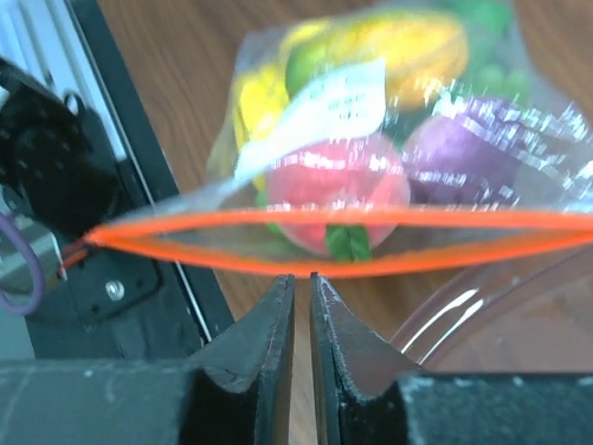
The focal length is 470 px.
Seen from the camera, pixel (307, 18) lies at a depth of 17 inches.
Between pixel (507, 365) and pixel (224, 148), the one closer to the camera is pixel (507, 365).
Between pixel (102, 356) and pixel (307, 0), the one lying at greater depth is pixel (307, 0).
